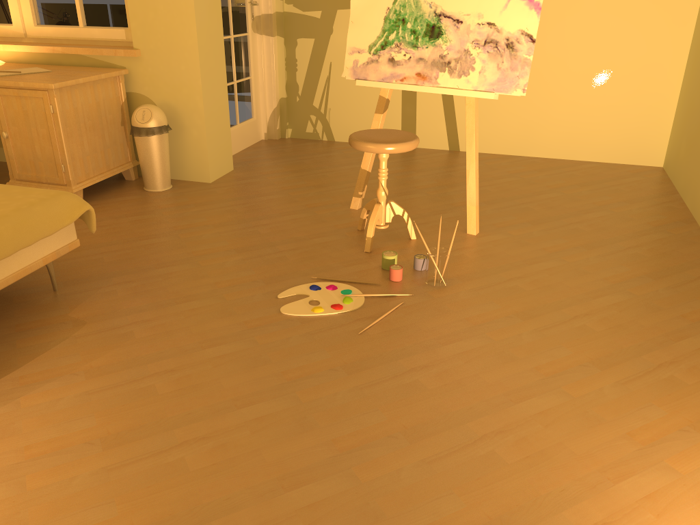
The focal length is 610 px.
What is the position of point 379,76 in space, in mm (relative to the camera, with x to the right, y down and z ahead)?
(163, -1020, 3320)

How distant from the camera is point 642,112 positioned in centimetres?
442

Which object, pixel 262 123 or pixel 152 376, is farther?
pixel 262 123

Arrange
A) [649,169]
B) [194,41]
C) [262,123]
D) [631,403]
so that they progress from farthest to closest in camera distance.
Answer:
[262,123]
[649,169]
[194,41]
[631,403]

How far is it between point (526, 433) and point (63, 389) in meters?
1.49

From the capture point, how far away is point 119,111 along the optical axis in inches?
154

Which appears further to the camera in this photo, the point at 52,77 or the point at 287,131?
the point at 287,131

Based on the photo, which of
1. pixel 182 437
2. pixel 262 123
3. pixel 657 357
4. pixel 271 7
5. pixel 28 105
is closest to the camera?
pixel 182 437

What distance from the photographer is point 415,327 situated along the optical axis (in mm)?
2382

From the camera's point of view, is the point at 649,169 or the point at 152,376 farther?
the point at 649,169

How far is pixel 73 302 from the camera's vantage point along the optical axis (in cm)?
255

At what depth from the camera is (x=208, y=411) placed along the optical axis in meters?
1.91

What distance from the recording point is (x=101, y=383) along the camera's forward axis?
2038 mm

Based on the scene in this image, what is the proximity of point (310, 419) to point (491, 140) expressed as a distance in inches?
138

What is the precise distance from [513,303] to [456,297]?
238 mm

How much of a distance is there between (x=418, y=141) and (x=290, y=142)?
241 centimetres

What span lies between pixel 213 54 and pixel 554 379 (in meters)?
2.98

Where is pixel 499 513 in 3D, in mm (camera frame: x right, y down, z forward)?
(382, 641, 1550)

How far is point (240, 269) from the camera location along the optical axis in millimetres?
2853

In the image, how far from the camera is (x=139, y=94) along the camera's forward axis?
397 centimetres

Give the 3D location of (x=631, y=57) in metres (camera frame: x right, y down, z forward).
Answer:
(2.00, -1.45, 4.30)

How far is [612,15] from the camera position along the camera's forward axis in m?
4.23

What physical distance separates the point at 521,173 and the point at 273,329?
2665mm
